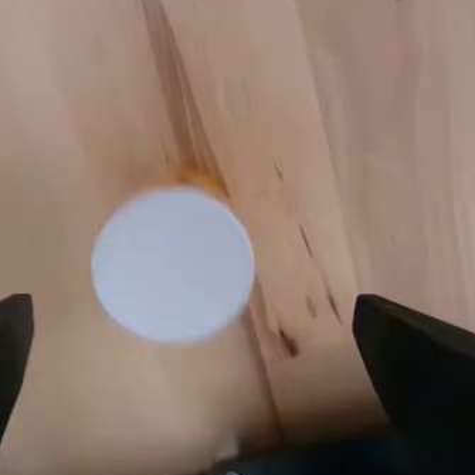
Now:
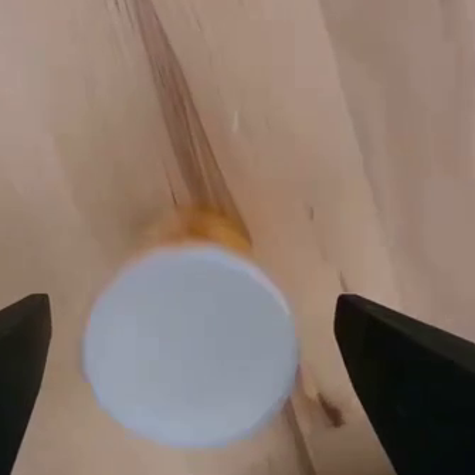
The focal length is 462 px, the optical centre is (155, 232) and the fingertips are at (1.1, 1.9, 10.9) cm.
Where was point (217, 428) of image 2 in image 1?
[191, 322]
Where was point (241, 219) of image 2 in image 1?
[222, 175]
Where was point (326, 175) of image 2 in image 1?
[294, 142]
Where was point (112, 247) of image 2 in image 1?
[112, 193]
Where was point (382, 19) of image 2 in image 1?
[347, 12]
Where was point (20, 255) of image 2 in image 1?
[34, 197]
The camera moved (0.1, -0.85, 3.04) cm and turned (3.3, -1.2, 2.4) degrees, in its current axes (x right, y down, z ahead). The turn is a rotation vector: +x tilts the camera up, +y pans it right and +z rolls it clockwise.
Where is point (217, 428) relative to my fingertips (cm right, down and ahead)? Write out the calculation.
Match in image 1: (191, 322)
Lens distortion: small
Corrected for the turn = (191, 322) rotated by (-3.3, 1.2, -2.4) degrees = (206, 348)
Shift in y = 348 - 428 = -80 px
Pixels from centre = 348 - 232 = 116 px
Depth = (focal length * move down - pixels from centre * move ahead) / shift = (462 * (-0.85) - 116 * 3.04) / (-80) = (-392.7 - 352.64) / (-80) = -745.34 / (-80) = 9.3 cm
Right of the camera = (x - centre x) * depth / focal length = (217 - 155) * 9.3 / 462 = 1.2 cm
Down from the camera = (y - centre y) * depth / focal length = (428 - 232) * 9.3 / 462 = 3.9 cm
From the fingertips = (right, down, depth) - fingertips = (1.2, 3.9, 9.3) - (1.1, 1.9, 10.9) = (0.1, 2.0, -1.6) cm
Between the fingers? maybe
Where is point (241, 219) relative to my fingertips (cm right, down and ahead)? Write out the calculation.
Match in image 1: (222, 175)
Lens distortion: small
Corrected for the turn = (222, 175) rotated by (-3.3, 1.2, -2.4) degrees = (230, 199)
Shift in y = 199 - 219 = -20 px
Pixels from centre = 199 - 232 = -33 px
Depth = (focal length * move down - pixels from centre * move ahead) / shift = (462 * (-0.85) - (-33) * 3.04) / (-20) = (-392.7 - (-100.32)) / (-20) = -292.38 / (-20) = 14.6 cm
Right of the camera = (x - centre x) * depth / focal length = (241 - 155) * 14.6 / 462 = 2.7 cm
Down from the camera = (y - centre y) * depth / focal length = (219 - 232) * 14.6 / 462 = -0.4 cm
From the fingertips = (right, down, depth) - fingertips = (2.7, -0.4, 14.6) - (1.1, 1.9, 10.9) = (1.6, -2.3, 3.7) cm
Between the fingers? no
